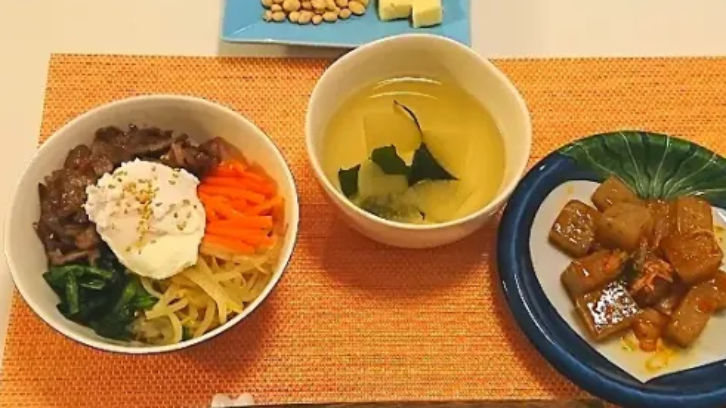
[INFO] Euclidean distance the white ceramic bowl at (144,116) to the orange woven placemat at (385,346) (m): 0.19
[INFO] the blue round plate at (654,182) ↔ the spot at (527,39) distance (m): 0.15
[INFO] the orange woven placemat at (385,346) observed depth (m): 0.60
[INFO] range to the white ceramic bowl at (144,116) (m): 0.60
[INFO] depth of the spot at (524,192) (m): 0.60
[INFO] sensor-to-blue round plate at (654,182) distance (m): 0.62
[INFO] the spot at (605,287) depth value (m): 0.58
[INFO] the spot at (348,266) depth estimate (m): 0.63
